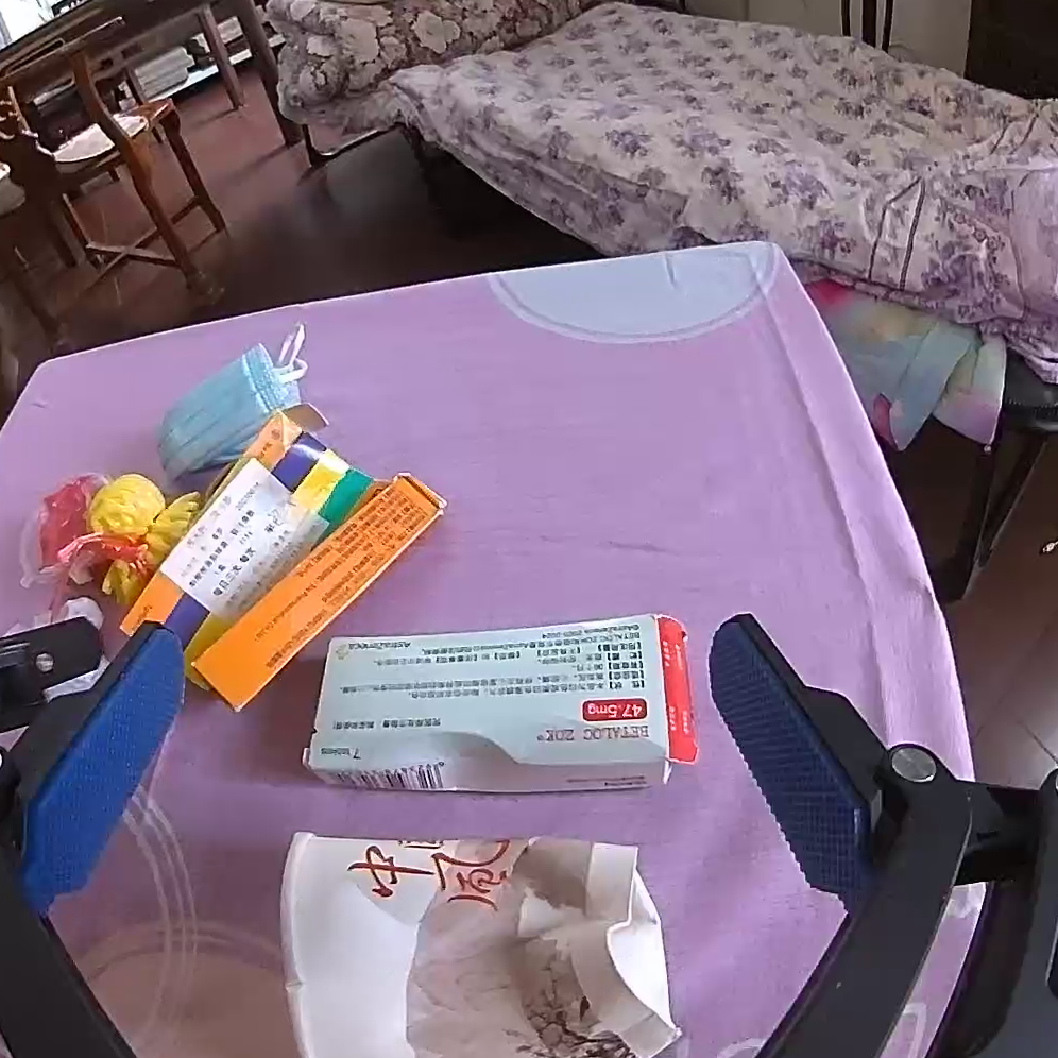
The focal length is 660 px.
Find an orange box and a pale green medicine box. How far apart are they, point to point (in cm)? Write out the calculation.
Orange box: at (288, 581), depth ~ 20.5 cm
Pale green medicine box: at (511, 709), depth ~ 16.5 cm
Difference in the image plane ~ 7.4 cm
Depth difference = 20.5 - 16.5 = 4.0 cm
Distance = sqrt(difference in the image plane**2 + depth difference**2) = sqrt(7.4**2 + 4.0**2) = 8.4 cm
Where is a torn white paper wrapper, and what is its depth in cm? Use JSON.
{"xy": [479, 963], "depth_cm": 11.7}
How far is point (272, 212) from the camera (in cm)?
160.2
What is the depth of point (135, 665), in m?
0.091
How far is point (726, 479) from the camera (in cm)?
22.1
